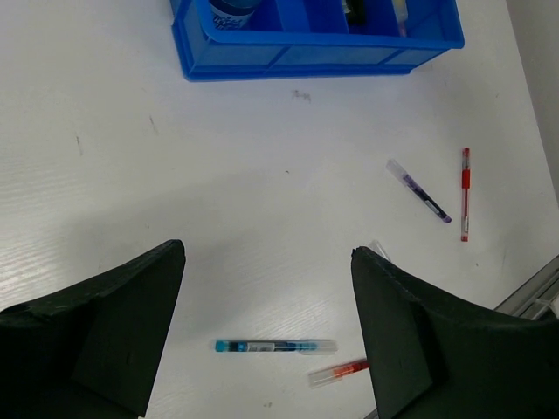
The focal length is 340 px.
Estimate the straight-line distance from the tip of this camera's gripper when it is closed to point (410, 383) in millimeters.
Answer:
81

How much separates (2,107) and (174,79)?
139 millimetres

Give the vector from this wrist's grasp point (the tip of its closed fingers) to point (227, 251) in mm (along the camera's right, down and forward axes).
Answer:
(-45, 22, 189)

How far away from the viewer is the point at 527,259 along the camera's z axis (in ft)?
2.016

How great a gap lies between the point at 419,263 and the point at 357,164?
16.6 centimetres

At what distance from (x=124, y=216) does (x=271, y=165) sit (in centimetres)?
15.6

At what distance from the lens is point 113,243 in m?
0.289

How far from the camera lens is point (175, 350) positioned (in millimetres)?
305

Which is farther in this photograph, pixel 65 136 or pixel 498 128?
pixel 498 128

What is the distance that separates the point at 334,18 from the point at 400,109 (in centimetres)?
17.0

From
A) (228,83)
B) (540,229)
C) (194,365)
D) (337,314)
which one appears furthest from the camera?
(540,229)

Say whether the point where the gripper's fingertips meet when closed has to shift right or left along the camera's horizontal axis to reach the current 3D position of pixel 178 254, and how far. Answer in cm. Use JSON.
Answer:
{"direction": "left", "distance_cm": 3.7}

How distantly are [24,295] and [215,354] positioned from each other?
0.164 metres

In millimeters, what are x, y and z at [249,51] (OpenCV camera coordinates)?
(-27, -146, 308)

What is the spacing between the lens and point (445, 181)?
1.697 feet

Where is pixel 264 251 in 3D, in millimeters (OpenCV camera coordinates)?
(-16, 41, 357)

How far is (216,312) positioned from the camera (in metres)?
0.327

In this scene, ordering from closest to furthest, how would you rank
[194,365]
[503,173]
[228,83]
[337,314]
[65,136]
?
[65,136]
[194,365]
[228,83]
[337,314]
[503,173]

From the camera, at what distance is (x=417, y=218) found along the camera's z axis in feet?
1.567

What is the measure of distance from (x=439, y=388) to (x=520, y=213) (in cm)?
68.2

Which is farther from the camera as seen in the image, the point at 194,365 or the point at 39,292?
the point at 194,365

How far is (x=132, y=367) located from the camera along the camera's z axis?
0.330ft

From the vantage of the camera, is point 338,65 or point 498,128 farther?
point 498,128

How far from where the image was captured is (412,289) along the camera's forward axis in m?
0.093

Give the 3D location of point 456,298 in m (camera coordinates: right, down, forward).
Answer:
(0.046, 0.022, 0.088)

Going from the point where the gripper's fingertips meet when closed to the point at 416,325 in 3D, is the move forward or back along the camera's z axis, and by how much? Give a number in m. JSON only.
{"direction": "back", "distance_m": 0.071}

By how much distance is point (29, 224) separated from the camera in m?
0.261
